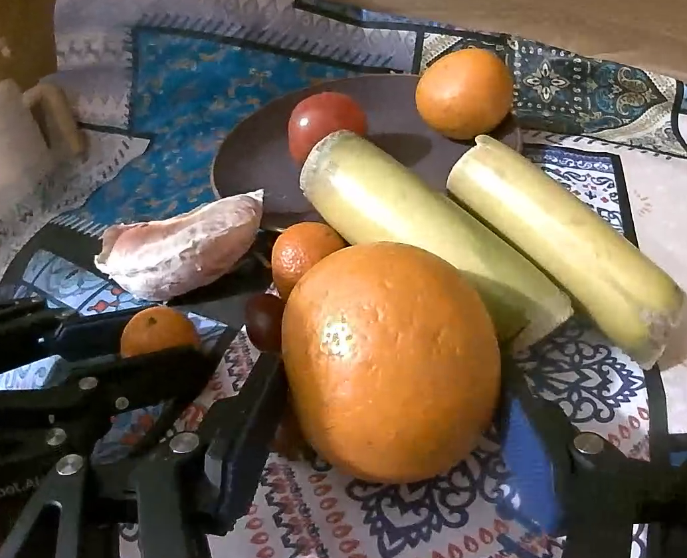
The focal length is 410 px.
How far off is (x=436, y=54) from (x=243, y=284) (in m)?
0.267

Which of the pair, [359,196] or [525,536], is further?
[359,196]

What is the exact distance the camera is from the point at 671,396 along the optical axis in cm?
10.5

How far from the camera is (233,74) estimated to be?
31.9 cm

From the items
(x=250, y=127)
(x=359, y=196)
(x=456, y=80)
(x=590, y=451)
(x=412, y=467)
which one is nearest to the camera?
(x=590, y=451)

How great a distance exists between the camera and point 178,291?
183mm

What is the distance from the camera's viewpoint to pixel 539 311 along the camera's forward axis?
0.117 m

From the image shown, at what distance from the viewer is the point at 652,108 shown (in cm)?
25.0

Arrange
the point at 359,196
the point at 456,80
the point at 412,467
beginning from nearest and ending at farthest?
the point at 412,467 < the point at 359,196 < the point at 456,80

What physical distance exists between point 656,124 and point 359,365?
0.337 meters

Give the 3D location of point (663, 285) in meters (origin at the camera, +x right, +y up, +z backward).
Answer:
(0.107, -0.003, -0.107)

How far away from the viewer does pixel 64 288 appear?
207mm

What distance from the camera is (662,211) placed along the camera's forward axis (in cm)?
17.5

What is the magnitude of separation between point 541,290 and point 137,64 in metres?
0.378

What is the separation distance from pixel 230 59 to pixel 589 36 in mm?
313

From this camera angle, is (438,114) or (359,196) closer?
(359,196)

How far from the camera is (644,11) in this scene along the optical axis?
217mm

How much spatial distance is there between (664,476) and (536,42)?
353 millimetres

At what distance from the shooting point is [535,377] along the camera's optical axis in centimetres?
13.0

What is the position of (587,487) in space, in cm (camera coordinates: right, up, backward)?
(4.3, -3.9, -5.8)

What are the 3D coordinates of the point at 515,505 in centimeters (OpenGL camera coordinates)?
(4.9, -6.8, -10.0)

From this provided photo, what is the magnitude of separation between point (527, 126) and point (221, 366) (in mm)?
254

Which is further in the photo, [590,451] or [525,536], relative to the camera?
[525,536]
